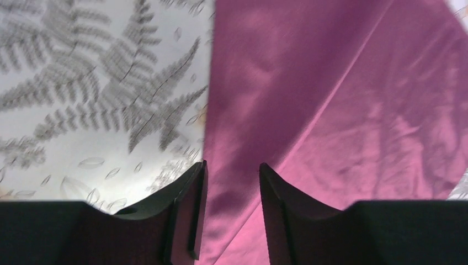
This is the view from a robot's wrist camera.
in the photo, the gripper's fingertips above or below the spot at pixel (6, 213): above
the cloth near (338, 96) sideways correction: 88 mm right
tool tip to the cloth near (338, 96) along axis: 69 mm
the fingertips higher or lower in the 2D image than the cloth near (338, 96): lower
